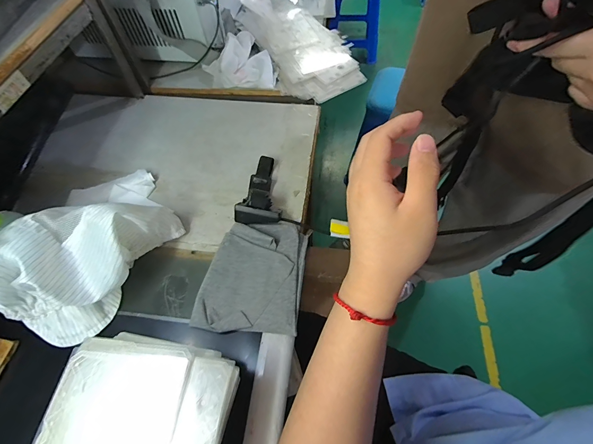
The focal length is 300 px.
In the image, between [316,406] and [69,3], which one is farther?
[69,3]

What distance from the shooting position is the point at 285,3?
2.746 ft

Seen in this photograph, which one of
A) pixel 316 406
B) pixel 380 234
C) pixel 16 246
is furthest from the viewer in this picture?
pixel 16 246

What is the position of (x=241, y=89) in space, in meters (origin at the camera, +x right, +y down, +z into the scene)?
(-0.118, -0.286, 0.637)

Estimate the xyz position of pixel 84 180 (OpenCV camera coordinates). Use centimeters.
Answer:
(-37.8, -7.4, 52.6)

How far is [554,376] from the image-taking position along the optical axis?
1.207 meters

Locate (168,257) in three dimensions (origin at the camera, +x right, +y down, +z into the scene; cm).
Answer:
(-19.1, 5.4, 44.3)

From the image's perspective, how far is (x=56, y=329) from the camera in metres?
0.387

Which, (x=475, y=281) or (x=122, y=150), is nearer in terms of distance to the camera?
(x=122, y=150)

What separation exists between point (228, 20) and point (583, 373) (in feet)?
5.747

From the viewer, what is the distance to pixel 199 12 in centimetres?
61.3

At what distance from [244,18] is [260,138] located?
408 mm

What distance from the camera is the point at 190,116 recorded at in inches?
23.03

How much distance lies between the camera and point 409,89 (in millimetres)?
539

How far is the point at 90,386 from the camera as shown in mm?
289

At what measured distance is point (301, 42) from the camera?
69.5cm

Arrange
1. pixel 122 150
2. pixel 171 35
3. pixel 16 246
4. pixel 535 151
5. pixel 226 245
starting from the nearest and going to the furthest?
pixel 16 246 < pixel 226 245 < pixel 535 151 < pixel 122 150 < pixel 171 35

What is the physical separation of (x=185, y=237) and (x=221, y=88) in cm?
36.2

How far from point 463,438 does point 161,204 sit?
53.6cm

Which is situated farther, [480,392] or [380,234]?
[480,392]

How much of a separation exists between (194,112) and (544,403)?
5.492 feet

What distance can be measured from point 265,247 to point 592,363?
4.860 feet

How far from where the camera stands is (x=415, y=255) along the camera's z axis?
0.219 m
